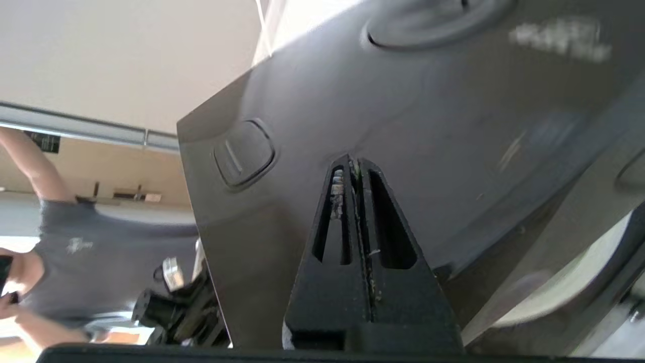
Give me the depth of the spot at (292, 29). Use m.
Relative to the camera, the spot at (292, 29) sits at a depth of 0.920 metres.
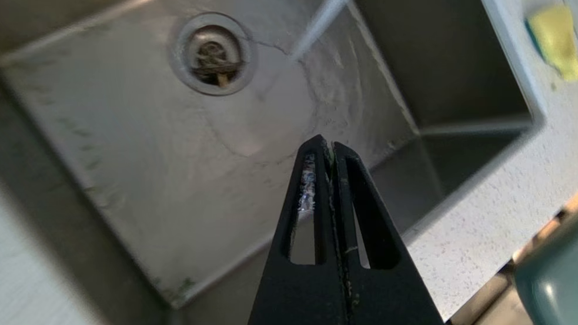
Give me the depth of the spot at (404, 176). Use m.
Relative to the camera, the spot at (404, 176) sits at a depth of 0.526 metres.
